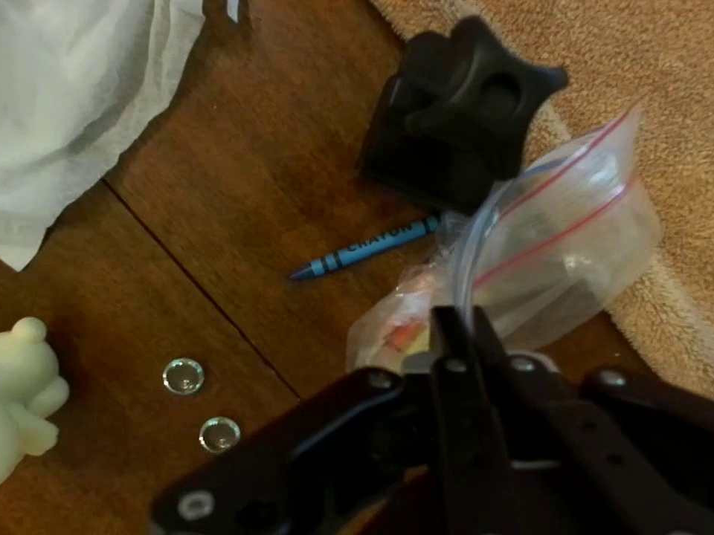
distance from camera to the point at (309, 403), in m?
0.113 meters
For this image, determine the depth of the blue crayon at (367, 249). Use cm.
25.6 centimeters
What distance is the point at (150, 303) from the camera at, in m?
0.258 meters
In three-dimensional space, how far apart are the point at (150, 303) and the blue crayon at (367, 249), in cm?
10.5 centimeters
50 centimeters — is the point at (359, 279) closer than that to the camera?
Yep
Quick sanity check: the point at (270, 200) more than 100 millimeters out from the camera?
Yep
